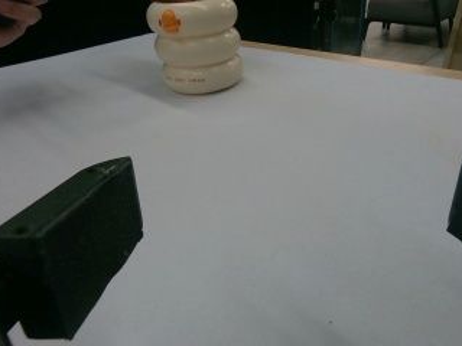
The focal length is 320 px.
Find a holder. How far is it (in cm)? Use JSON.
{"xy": [197, 49], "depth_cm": 34.6}
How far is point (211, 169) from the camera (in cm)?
24.9
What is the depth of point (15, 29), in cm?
35.4
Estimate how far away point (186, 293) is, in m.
0.16
